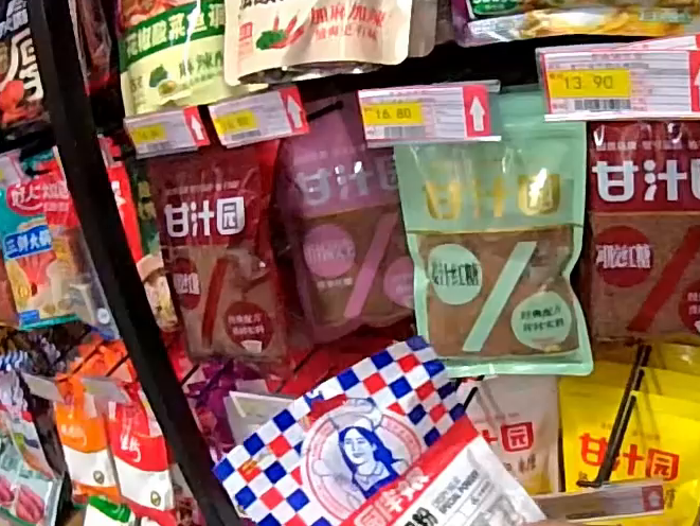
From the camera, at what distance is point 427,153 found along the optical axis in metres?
0.54

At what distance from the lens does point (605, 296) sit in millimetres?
530

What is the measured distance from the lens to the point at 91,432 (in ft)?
3.01

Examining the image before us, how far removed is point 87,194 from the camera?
23.06 inches

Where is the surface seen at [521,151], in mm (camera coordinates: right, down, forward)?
(136, -93, 515)

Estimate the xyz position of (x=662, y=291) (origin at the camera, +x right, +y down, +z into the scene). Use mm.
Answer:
(261, 19, 504)

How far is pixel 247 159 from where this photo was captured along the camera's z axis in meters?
0.59

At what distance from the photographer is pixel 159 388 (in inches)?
25.79

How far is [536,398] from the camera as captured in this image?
2.164ft

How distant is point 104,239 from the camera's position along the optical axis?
0.61 meters

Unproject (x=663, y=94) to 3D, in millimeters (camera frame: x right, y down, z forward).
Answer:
(159, -95, 309)

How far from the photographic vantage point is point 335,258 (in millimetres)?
644
